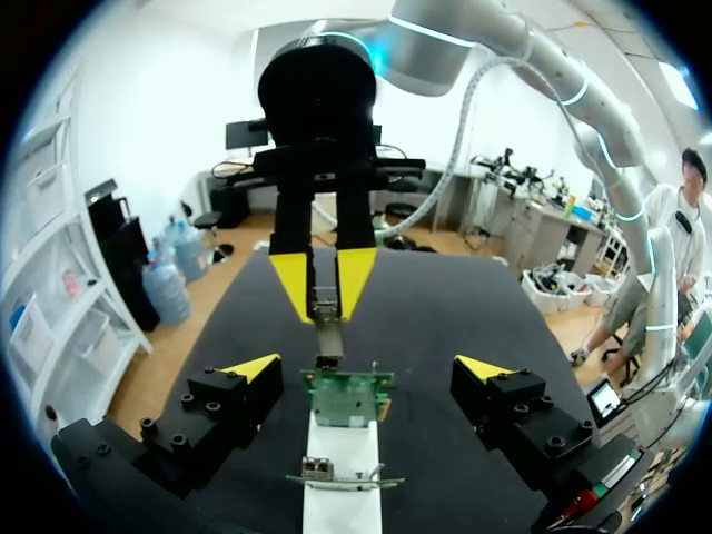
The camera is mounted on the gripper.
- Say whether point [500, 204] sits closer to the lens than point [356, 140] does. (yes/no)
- No.
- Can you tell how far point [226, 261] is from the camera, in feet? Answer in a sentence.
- Point [226, 261] sits 6.0 feet from the camera.
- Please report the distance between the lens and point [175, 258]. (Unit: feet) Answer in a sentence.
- The camera sees point [175, 258] at a depth of 4.5 feet.
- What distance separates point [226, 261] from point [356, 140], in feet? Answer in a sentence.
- The Euclidean distance from point [226, 261] to point [356, 140] measures 6.8 feet.
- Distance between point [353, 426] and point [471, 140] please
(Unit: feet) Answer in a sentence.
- A straight line from point [353, 426] to point [471, 140] would be 9.4 feet long.
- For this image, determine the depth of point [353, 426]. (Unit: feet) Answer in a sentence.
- Along the camera's viewing axis, point [353, 426] is 0.7 feet out.
